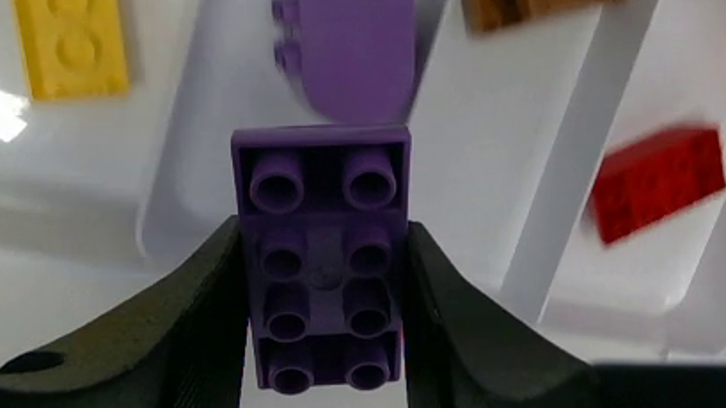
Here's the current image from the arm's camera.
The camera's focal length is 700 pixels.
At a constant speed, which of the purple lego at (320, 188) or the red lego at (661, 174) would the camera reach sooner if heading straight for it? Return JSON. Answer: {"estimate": "the purple lego"}
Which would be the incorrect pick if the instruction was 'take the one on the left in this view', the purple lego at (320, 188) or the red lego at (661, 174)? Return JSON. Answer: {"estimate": "the red lego"}
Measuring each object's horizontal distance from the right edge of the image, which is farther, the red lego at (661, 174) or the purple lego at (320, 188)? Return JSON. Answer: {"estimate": "the purple lego"}
